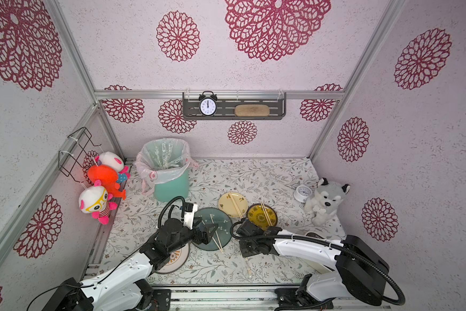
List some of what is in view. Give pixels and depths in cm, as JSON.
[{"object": "black alarm clock", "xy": [208, 100], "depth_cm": 91.1}, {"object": "grey husky plush toy", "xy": [326, 198], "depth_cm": 84.9}, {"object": "white plush with yellow glasses", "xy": [94, 199], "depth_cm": 81.7}, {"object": "red plush toy", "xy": [102, 175], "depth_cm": 90.1}, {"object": "wooden brush on shelf", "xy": [240, 110], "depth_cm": 92.5}, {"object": "pink white plush toy", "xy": [106, 158], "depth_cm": 95.6}]
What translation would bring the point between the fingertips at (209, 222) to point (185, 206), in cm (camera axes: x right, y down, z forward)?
-8.6, -7.7, -9.2
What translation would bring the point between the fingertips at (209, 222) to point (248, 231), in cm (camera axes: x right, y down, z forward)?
13.2, 0.6, -10.6
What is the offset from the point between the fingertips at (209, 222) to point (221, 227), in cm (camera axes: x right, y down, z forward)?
5.5, 6.0, 15.5
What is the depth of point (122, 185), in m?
1.126
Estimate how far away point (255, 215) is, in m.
0.987
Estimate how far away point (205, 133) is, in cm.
114.8
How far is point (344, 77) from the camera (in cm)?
90.5
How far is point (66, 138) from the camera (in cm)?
78.6
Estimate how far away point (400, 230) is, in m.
0.710
